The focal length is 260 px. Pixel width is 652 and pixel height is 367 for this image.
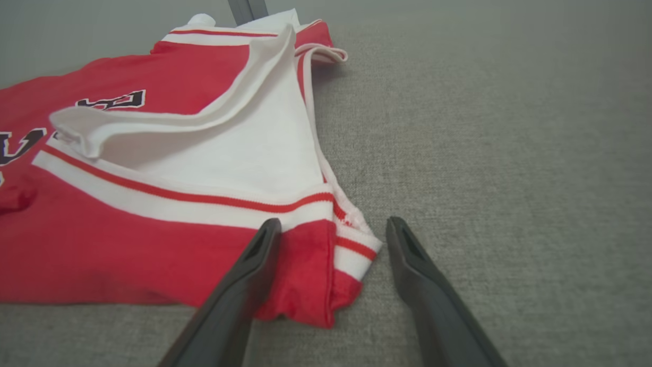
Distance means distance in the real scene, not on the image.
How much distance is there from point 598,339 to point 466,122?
97 millimetres

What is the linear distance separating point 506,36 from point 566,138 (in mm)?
120

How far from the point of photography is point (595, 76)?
5.66 inches

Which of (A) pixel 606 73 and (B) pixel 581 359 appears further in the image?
(A) pixel 606 73

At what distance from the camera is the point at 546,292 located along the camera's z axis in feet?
0.246

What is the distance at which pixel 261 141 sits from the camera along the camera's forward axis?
13.9 centimetres

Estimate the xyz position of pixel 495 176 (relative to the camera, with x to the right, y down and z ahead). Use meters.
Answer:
(0.069, -0.003, 0.105)

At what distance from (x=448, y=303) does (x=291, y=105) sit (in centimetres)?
12.2

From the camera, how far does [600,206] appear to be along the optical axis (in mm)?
90

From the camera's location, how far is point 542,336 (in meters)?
0.068

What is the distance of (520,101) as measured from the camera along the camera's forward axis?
0.444 feet

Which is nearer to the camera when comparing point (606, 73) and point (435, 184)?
point (435, 184)

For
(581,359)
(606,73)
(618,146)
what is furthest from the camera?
(606,73)

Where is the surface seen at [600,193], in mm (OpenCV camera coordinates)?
(104, 3, 93)

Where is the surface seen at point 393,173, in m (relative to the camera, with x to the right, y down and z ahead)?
(0.030, -0.004, 0.115)

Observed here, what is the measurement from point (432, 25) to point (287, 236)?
0.224m

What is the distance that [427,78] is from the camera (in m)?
0.162

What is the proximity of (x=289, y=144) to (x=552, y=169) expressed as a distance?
0.377 ft

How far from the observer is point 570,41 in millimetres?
178

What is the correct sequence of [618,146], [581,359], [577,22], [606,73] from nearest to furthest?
[581,359] < [618,146] < [606,73] < [577,22]

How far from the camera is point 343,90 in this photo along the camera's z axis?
16.6cm

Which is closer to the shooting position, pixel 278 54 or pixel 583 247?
pixel 583 247

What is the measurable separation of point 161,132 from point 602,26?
0.318 meters
